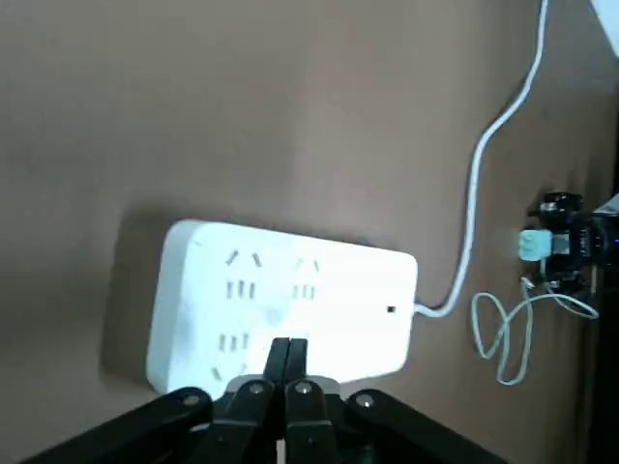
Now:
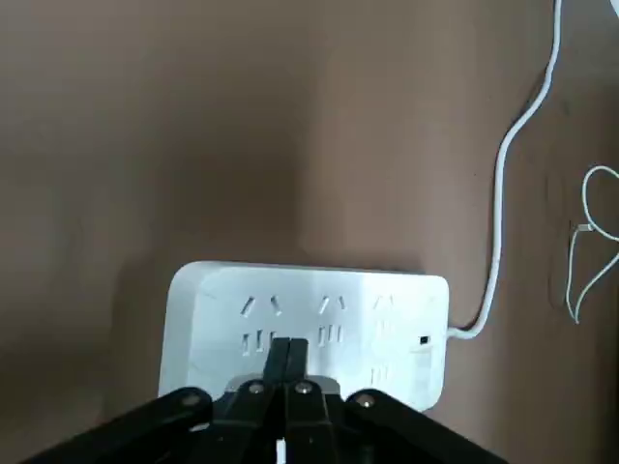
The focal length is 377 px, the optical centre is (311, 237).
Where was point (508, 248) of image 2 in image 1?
[479, 239]
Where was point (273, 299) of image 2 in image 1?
[255, 255]
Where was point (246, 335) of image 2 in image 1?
[229, 284]
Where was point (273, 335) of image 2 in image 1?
[254, 288]
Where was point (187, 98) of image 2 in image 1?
[189, 73]
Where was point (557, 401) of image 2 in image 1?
[518, 387]
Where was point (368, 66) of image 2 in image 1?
[356, 57]
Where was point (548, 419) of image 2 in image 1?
[508, 402]
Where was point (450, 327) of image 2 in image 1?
[417, 303]
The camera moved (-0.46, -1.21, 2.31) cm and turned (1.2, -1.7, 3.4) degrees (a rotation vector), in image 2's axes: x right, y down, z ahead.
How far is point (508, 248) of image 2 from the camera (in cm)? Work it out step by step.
Same point in image 1: (479, 239)
Lens distortion: small
Corrected for the turn = (479, 239) rotated by (-1.2, 1.7, -3.4) degrees = (493, 237)
Shift in x = 493 - 508 = -15 px
Pixels from centre = 493 - 311 = 182 px
Depth = (focal length * move right - pixels from centre * move ahead) / shift = (377 * (-0.46) - 182 * 2.31) / (-15) = (-173.42 - 420.42) / (-15) = -593.84 / (-15) = 39.6 cm
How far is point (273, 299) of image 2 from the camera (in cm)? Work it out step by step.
Same point in image 1: (255, 255)
Lens distortion: small
Corrected for the turn = (255, 255) rotated by (-1.2, 1.7, -3.4) degrees = (268, 266)
Shift in y = 266 - 299 = -33 px
Pixels from centre = 266 - 237 = 29 px
Depth = (focal length * move down - pixels from centre * move ahead) / shift = (377 * (-1.21) - 29 * 2.31) / (-33) = (-456.17 - 66.99) / (-33) = -523.16 / (-33) = 15.9 cm
